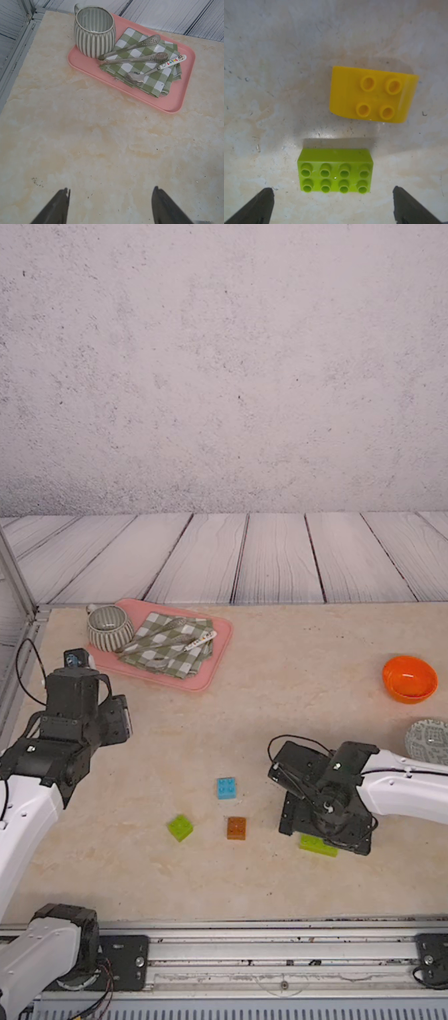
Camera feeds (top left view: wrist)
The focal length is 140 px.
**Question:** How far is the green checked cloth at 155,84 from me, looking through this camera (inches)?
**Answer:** 13.4 inches

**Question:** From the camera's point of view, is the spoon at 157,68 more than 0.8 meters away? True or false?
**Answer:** false

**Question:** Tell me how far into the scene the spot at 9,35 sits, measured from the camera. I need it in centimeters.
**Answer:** 40.2 centimeters

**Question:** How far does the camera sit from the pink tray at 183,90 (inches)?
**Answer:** 14.1 inches

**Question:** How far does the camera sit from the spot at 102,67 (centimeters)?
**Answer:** 35.1 centimeters

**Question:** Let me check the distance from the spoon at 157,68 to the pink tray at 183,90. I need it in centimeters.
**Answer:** 8.4 centimeters

